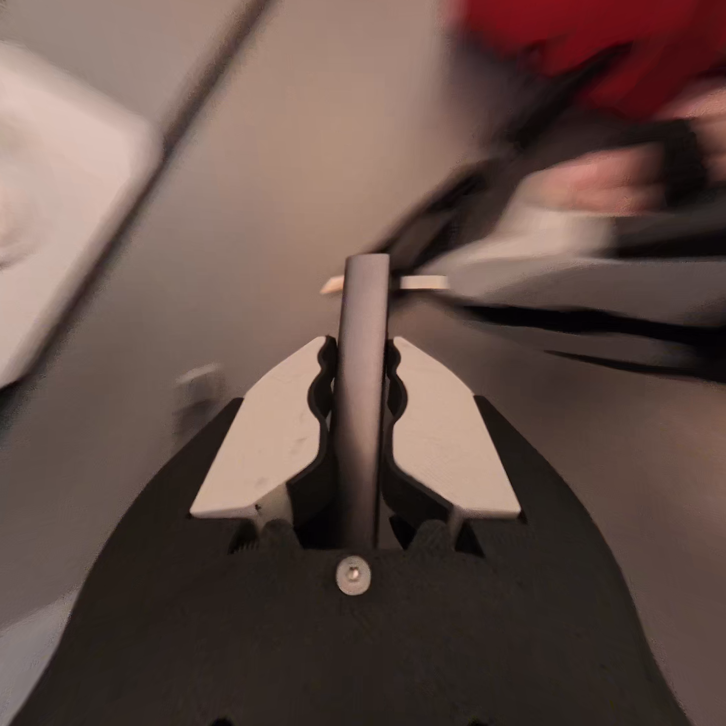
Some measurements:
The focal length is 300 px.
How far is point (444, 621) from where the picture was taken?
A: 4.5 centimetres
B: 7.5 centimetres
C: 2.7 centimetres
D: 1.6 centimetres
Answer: A: 4.5 centimetres
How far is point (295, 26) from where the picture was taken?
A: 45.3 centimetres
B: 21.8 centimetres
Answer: B: 21.8 centimetres
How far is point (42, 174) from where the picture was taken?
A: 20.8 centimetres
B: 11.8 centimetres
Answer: A: 20.8 centimetres
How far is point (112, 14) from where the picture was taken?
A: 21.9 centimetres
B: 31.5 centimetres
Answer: A: 21.9 centimetres
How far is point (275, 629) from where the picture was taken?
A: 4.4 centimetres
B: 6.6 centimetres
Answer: A: 4.4 centimetres
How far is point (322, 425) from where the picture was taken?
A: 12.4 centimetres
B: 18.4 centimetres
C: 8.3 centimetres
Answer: C: 8.3 centimetres
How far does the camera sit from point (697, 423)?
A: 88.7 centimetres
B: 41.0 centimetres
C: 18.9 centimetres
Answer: C: 18.9 centimetres
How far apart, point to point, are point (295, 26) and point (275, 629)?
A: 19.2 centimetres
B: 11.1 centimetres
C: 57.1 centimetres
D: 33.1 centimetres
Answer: D: 33.1 centimetres
